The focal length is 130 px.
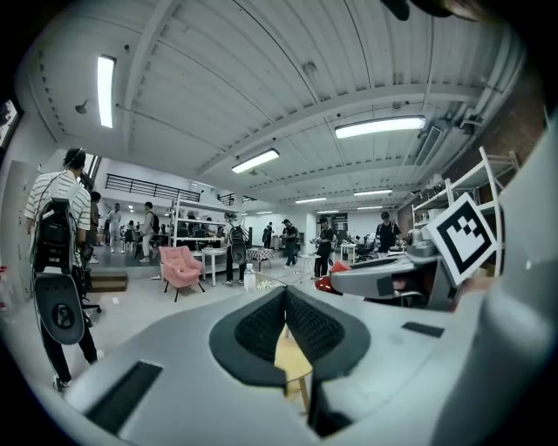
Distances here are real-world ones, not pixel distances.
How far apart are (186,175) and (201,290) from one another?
2968 mm

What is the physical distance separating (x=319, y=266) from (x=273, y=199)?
3227 millimetres

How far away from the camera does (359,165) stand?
2770mm

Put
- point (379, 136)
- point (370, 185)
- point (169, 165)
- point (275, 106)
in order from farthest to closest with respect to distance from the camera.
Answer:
point (370, 185)
point (169, 165)
point (379, 136)
point (275, 106)

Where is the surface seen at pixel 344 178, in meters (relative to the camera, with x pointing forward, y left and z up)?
(3.594, -1.906, 1.302)

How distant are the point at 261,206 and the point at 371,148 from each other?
428.9cm

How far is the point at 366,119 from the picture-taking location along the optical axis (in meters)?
1.50

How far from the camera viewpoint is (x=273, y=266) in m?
4.36

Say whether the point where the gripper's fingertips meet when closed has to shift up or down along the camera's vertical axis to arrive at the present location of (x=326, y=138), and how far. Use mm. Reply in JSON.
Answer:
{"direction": "up", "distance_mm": 1570}

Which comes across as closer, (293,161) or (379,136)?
(379,136)

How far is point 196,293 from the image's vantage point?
201.4 centimetres

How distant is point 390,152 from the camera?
2.14m

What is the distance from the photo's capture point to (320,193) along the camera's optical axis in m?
5.08

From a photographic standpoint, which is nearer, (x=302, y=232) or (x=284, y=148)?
(x=284, y=148)

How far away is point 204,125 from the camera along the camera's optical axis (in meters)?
1.69

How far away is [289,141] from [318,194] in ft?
10.56

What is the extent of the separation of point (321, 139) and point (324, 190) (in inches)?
109.35

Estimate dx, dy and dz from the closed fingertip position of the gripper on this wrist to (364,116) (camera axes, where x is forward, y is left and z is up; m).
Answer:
(1.336, -1.226, 1.624)

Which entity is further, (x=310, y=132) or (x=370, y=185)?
(x=370, y=185)

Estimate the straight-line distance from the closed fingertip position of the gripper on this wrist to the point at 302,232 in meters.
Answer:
4.95

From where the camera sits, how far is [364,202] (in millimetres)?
4694

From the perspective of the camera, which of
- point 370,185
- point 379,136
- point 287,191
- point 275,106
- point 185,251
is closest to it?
point 275,106

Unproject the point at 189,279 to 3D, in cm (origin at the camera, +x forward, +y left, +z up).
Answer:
(190.7, 157.9, -100.0)

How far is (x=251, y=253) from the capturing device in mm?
4058

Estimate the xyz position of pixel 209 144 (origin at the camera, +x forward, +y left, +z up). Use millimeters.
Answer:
(2166, 1386, 1516)

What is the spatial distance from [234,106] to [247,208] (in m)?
4.46

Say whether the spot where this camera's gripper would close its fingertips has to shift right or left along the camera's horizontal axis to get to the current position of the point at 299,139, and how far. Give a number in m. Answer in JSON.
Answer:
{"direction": "right", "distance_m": 0.336}
